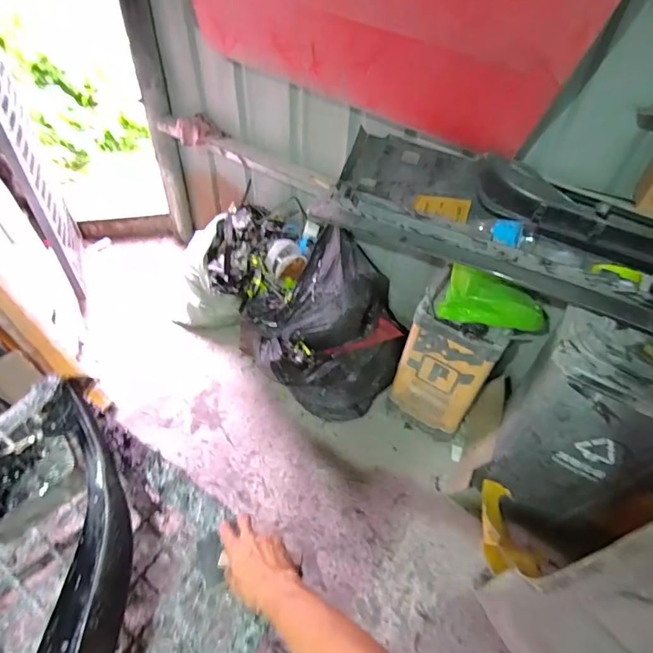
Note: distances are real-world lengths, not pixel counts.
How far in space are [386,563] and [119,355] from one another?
4.820 feet

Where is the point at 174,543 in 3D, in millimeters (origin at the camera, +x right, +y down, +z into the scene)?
(-237, 339, 632)

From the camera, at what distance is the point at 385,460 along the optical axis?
66.25 inches

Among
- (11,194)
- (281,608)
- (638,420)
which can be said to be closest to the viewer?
(281,608)

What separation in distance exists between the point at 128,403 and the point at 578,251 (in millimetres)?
1769

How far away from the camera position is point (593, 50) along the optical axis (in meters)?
1.020

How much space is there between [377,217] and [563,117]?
0.609 meters

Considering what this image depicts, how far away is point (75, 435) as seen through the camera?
0.661 metres

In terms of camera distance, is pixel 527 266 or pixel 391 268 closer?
pixel 527 266

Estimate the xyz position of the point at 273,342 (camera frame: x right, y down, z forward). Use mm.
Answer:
(-216, 65, 1637)

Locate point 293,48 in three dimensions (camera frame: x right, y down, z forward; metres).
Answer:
(-0.114, -0.972, 1.412)

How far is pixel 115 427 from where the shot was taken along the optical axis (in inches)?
29.41

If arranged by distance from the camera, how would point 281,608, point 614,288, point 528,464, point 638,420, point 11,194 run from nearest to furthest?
point 281,608 < point 614,288 < point 638,420 < point 528,464 < point 11,194

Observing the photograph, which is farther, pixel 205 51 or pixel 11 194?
pixel 11 194

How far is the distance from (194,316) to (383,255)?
0.980m

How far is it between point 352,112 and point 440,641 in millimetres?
1813

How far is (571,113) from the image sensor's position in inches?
44.55

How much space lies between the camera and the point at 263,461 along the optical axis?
1.628m

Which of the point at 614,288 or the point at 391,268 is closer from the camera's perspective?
the point at 614,288

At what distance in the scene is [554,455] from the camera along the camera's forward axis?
1.194m

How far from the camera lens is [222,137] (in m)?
1.920

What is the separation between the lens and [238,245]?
175.0 cm

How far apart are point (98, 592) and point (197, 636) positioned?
150mm
